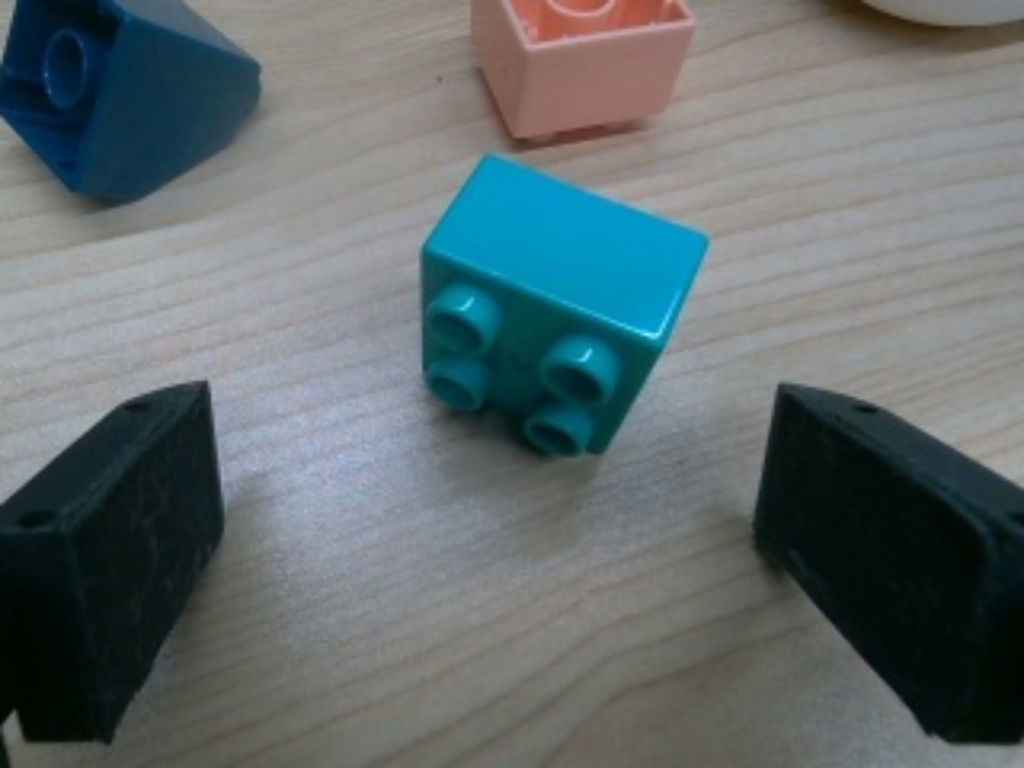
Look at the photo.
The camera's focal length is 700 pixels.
For a two-finger grasp, how wide is the teal block at x=561, y=321 (cm)? Leave out the unit.

3.1

what is distance of the teal block at x=561, y=321 to the camera
Measure in cm. Leave out the unit.

8.5

